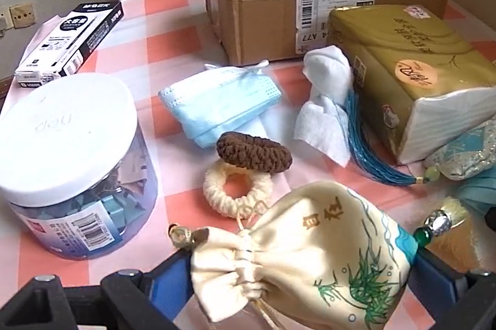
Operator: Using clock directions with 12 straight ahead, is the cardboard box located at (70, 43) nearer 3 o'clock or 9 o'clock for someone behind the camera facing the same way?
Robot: 9 o'clock
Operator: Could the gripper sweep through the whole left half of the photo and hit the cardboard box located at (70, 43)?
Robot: yes
